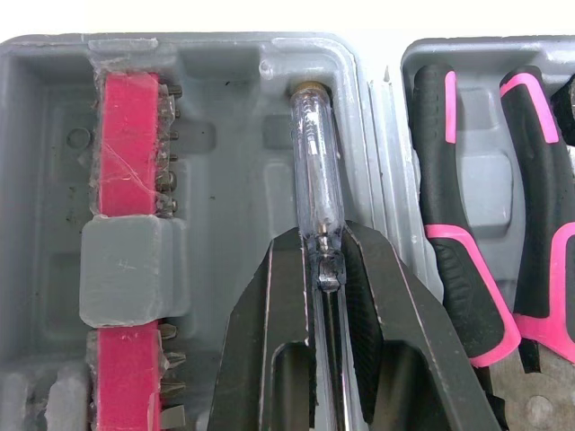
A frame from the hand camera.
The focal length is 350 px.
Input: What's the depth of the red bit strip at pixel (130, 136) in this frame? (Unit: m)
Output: 0.105
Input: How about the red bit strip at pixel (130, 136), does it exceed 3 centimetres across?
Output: no
